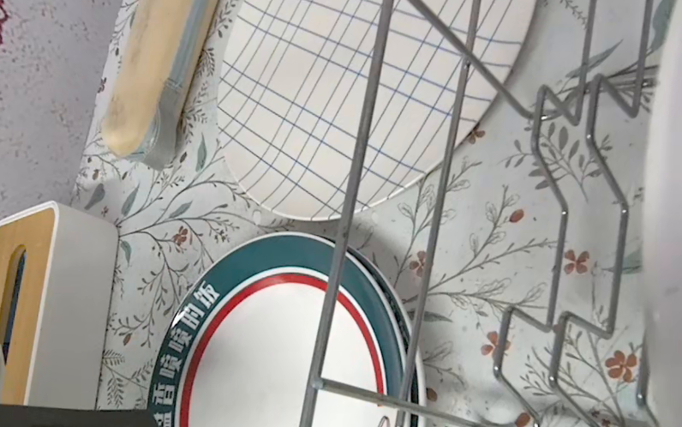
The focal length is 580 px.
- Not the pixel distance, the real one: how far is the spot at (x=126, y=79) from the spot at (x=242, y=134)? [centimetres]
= 13.3
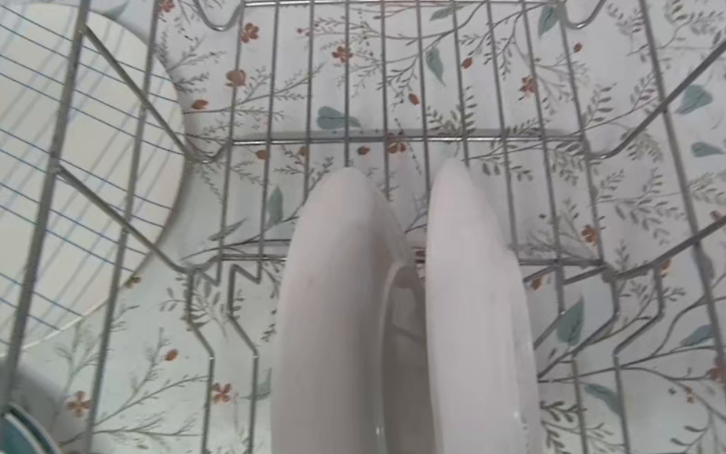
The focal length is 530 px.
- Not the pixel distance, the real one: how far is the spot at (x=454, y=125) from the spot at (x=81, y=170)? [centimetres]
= 25.7
